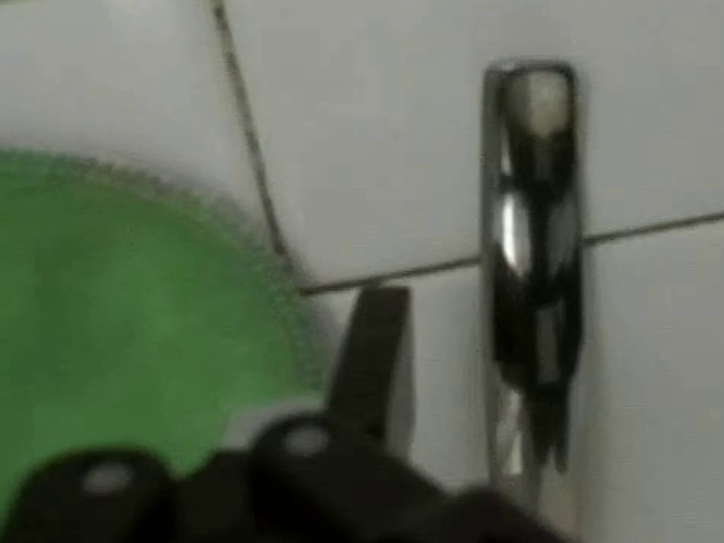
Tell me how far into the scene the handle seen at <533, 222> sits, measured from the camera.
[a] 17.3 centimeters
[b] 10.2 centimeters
a

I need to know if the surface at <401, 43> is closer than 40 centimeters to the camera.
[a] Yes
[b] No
a

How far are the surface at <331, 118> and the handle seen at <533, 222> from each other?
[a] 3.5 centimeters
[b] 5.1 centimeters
a

